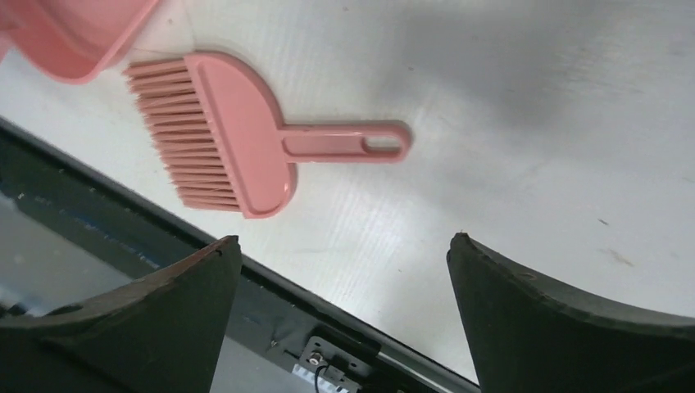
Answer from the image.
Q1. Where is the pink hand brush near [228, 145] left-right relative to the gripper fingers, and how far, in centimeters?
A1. 8.2 centimetres to the left to line up with the pink hand brush near [228, 145].

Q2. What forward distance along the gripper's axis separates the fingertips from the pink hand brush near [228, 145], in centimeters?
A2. The pink hand brush near [228, 145] is 10.7 centimetres ahead.

